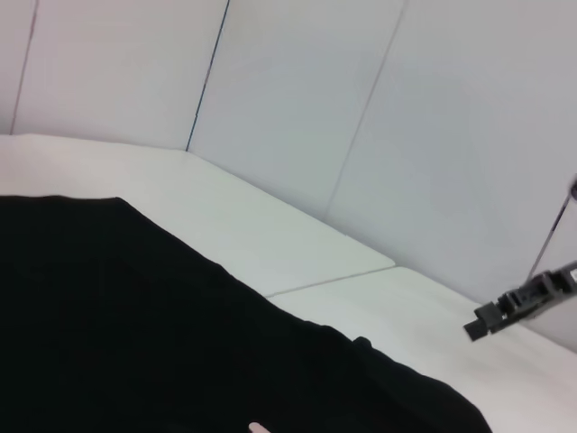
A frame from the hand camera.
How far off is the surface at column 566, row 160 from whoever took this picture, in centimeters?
86.2 centimetres
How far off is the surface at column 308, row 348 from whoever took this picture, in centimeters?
56.1 centimetres
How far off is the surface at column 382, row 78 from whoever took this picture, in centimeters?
101.9 centimetres
